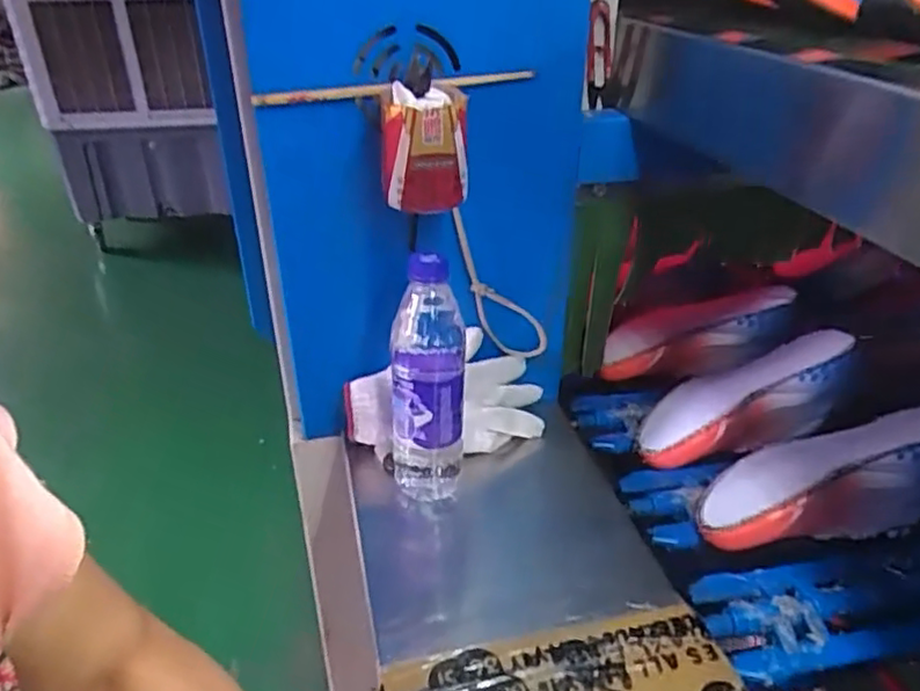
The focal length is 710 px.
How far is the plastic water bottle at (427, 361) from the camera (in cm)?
60.4
